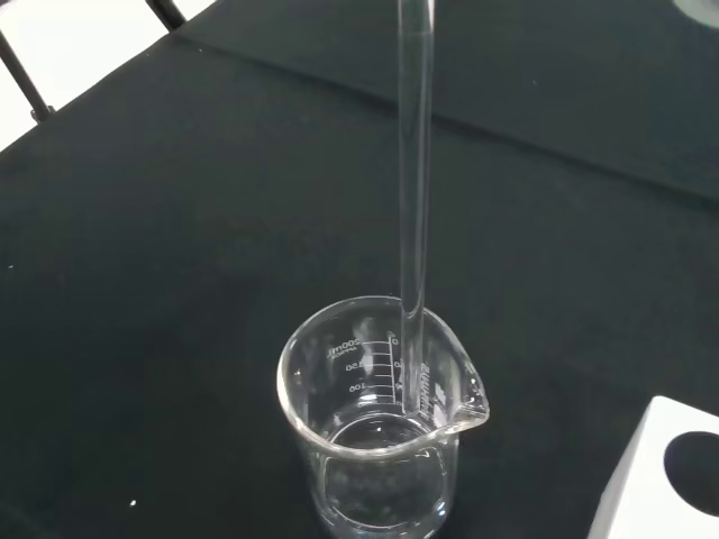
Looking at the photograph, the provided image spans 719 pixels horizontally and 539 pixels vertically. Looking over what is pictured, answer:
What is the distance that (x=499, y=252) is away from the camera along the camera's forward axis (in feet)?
1.33

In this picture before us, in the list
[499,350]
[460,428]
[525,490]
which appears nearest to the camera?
[460,428]

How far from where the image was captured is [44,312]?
1.313 ft

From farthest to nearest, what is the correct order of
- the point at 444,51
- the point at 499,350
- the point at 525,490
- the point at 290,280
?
1. the point at 444,51
2. the point at 290,280
3. the point at 499,350
4. the point at 525,490

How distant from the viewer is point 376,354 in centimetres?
28.8

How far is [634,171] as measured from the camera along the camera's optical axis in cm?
44.5

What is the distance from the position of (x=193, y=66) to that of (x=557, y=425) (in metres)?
0.40

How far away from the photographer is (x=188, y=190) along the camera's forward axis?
46.1cm

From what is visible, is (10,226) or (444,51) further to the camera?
(444,51)

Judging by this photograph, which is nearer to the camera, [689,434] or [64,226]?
[689,434]

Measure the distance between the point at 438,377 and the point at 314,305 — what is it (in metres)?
0.13

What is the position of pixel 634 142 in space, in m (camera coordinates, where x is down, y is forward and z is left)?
(-0.086, 0.462, -0.181)

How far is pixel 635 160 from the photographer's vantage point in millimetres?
451

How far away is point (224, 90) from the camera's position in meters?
0.54

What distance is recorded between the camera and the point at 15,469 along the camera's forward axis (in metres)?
0.34

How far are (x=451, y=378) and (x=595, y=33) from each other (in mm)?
401

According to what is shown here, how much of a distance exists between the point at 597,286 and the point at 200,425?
0.23 metres

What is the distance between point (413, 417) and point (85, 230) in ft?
0.83

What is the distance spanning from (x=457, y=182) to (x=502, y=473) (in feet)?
0.66

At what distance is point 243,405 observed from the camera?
13.81 inches

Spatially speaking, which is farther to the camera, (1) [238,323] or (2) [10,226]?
(2) [10,226]

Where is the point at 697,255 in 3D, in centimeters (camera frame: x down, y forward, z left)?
(-0.9, 39.5, -19.1)

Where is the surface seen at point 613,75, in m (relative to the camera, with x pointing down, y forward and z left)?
(-0.145, 0.513, -0.186)
